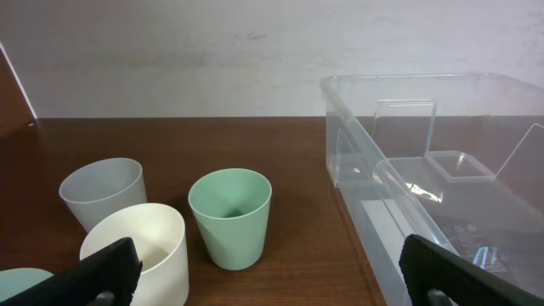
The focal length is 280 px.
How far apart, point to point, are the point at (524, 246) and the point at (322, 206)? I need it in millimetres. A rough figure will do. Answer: 226 mm
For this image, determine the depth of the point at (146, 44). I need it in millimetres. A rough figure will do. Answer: 555 mm
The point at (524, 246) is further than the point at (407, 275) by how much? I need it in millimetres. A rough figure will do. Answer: 213 mm
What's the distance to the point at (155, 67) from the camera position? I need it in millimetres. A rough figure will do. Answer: 577 mm
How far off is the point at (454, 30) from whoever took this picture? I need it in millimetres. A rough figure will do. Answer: 534 mm
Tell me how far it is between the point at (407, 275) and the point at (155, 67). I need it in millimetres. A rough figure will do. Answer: 608 mm
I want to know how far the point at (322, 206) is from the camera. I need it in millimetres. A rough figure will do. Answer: 371 mm
